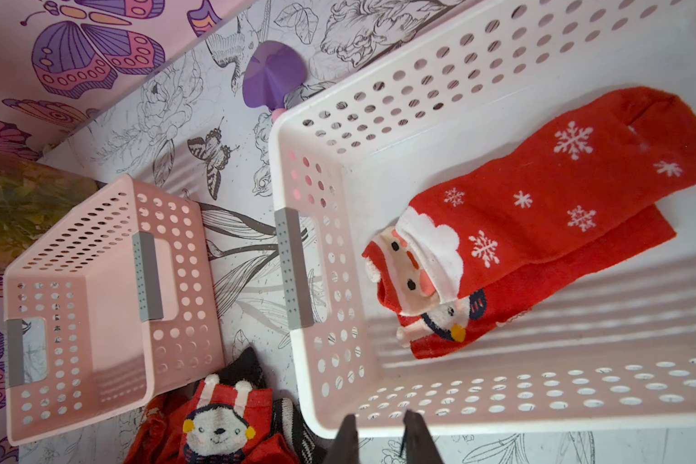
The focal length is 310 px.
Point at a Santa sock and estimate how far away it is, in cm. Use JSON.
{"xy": [626, 150], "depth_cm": 17.7}
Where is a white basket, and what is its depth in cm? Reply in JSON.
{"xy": [687, 338], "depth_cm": 18.5}
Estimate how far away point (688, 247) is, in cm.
18.8
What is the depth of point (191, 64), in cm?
41.1
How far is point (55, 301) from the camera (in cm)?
43.4
